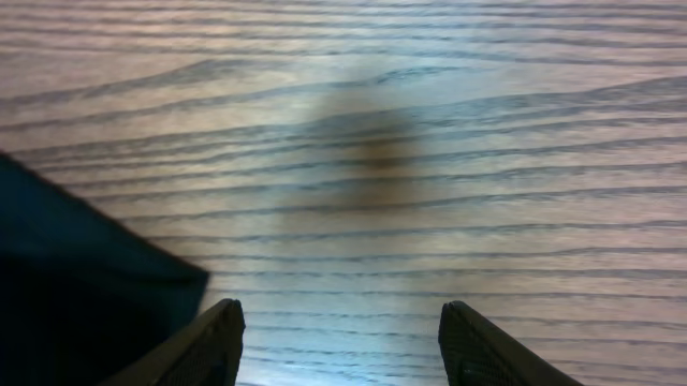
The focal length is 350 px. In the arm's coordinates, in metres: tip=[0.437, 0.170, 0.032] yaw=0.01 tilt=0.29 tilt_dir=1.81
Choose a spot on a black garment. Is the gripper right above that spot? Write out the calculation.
Black garment: at (101, 295)
Going straight down, the gripper lands at: (347, 268)
Error right in the image ~ -0.102 m
Error up in the image ~ -0.017 m
Image right, in the arm's axes = (cos(yaw), sin(yaw)) = (cos(0.01), sin(0.01)) = (1.000, 0.010)
Image up, in the arm's axes = (-sin(yaw), cos(yaw)) = (-0.010, 1.000)
Move = error right * image right + error up * image up = -0.102 * (1.000, 0.010) + (-0.017) * (-0.010, 1.000) = (-0.102, -0.018) m
Goal = tip + move = (0.437, 0.170) + (-0.102, -0.018) = (0.335, 0.152) m
Distance to move = sqrt((-0.102)**2 + (-0.018)**2) = 0.104 m
Lined up (within 0.02 m)? 0.104 >= 0.02, so no
